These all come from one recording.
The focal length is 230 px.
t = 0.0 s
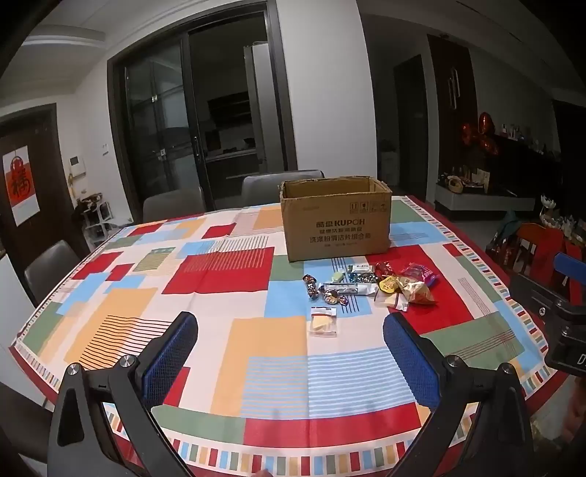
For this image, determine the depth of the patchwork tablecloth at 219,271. 50.7 cm
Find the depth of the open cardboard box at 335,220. 45.0 cm
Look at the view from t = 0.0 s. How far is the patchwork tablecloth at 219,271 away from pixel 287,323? 23.3 cm
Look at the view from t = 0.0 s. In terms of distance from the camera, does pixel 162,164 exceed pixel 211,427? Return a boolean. true
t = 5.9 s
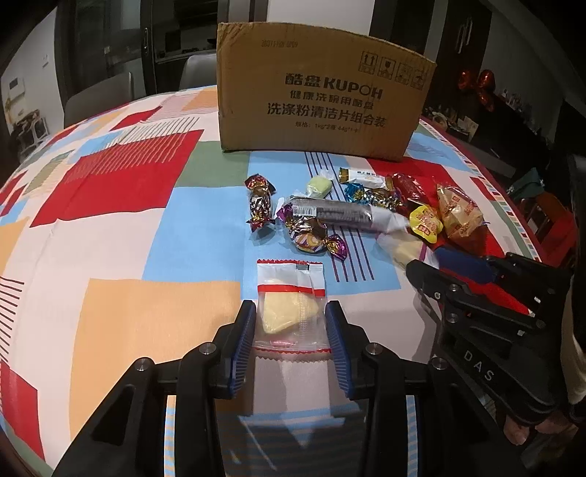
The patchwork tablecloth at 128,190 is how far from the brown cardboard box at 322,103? 22.1 cm
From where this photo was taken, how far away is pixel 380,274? 15.2 cm
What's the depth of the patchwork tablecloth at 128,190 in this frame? 18.6 cm
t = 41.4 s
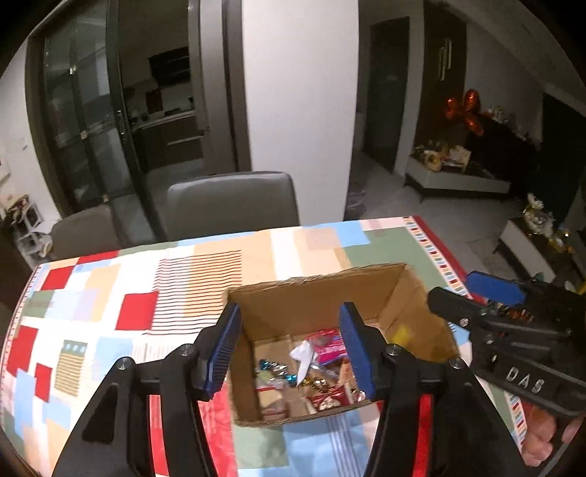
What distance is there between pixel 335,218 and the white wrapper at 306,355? 133.4 cm
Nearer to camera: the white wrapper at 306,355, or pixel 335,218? the white wrapper at 306,355
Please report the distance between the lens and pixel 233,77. 83.6 cm
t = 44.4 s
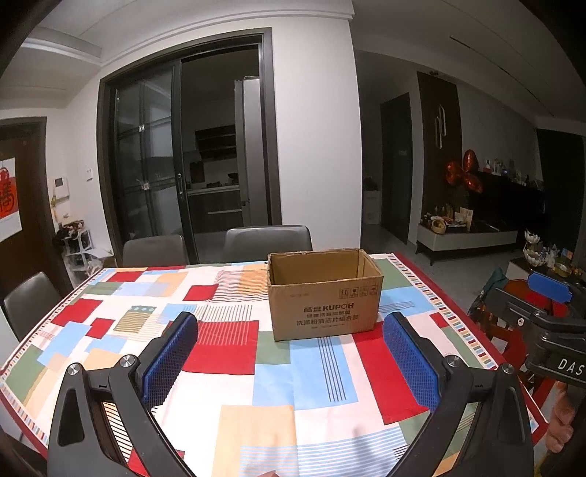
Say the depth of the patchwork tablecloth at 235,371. 39.1 cm
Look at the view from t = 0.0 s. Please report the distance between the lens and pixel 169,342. 7.7 cm
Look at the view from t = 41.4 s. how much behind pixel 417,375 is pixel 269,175 51.0 cm
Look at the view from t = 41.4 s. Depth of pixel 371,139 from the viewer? 285.7 cm
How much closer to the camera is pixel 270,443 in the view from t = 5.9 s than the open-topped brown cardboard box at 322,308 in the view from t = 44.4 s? 35.3 cm
